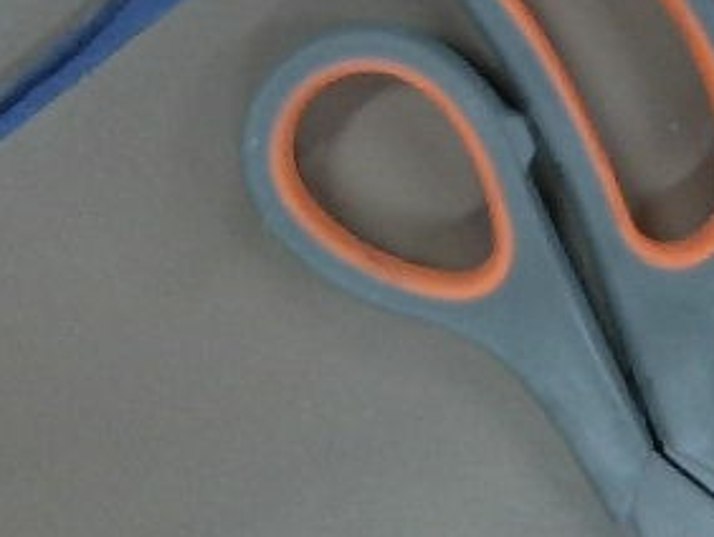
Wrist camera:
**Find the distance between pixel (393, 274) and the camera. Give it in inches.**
7.3 in, roughly.

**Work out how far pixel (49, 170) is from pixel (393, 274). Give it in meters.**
approx 0.058 m

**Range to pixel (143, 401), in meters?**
0.202 m, roughly.

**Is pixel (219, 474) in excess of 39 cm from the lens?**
No.

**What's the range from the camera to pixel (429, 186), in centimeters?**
Close to 19.0 cm.

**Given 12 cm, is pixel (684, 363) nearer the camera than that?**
No.

